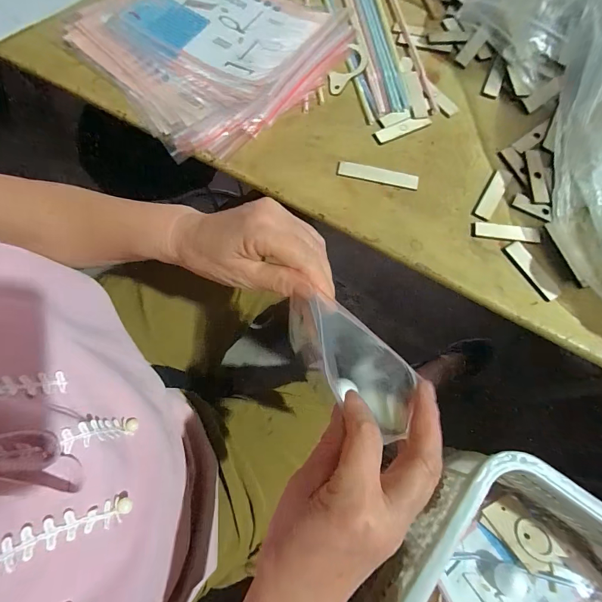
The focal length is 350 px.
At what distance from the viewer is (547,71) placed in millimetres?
387

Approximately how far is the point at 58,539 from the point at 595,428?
0.961 metres

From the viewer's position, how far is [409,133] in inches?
14.77

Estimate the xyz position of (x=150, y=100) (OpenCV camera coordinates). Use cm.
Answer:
(-16.0, -21.3, 38.4)

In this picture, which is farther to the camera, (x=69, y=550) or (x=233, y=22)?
(x=233, y=22)

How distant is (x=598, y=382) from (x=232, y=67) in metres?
0.925

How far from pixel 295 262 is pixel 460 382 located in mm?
841

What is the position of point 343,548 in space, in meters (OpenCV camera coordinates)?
(0.022, 0.130, 0.179)

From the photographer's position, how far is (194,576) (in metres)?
0.345

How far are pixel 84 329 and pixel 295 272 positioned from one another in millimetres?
197

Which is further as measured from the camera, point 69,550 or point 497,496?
point 497,496

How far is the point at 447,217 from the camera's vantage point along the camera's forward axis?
1.135ft

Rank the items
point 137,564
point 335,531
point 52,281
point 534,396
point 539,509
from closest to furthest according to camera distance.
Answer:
point 335,531
point 137,564
point 52,281
point 539,509
point 534,396

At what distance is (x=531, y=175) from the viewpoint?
1.168ft

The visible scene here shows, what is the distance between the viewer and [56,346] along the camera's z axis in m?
0.260

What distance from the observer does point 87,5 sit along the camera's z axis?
0.423 meters

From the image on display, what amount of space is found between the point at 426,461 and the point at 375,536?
0.047 metres

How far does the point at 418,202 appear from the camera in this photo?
1.155 feet

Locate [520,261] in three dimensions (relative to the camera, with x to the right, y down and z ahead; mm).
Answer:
(202, -36, 328)

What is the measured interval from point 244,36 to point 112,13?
0.511 ft

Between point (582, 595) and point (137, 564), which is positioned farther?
point (582, 595)

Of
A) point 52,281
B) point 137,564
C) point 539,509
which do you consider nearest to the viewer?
point 137,564

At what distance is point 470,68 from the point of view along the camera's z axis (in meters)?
0.404
